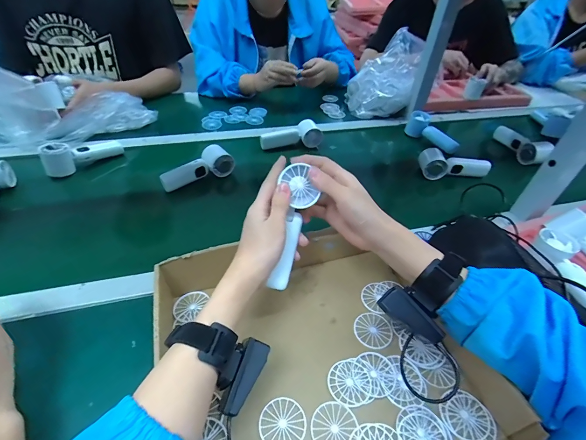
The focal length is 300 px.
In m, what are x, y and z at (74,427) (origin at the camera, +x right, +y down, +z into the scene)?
(-0.230, 0.218, 0.319)

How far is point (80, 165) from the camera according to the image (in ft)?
2.22

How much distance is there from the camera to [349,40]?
165.0cm

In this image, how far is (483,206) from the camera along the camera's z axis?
24.13 inches

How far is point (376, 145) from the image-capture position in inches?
38.74

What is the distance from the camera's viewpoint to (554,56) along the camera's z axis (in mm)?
1144

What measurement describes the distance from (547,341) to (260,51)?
1079 millimetres

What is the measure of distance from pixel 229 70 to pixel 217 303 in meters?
0.87

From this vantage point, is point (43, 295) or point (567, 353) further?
point (43, 295)

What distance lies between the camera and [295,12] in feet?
3.22

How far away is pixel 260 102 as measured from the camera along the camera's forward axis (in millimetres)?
1139

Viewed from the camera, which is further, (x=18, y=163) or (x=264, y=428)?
(x=18, y=163)

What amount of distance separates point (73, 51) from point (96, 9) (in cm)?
14.1

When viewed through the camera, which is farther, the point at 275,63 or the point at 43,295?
the point at 275,63

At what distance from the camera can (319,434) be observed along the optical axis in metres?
0.32

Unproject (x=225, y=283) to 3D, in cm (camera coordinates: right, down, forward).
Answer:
(-6.9, 6.5, 30.9)

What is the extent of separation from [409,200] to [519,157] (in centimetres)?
32.8

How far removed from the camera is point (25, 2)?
0.79 metres

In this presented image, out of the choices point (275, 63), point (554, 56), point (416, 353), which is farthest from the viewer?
point (554, 56)

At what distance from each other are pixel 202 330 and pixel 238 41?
1000 millimetres

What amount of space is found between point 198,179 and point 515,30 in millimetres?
1302

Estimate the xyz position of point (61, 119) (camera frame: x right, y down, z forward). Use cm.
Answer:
(-54.4, -23.6, 71.4)

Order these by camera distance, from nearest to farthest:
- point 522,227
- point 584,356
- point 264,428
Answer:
1. point 584,356
2. point 264,428
3. point 522,227
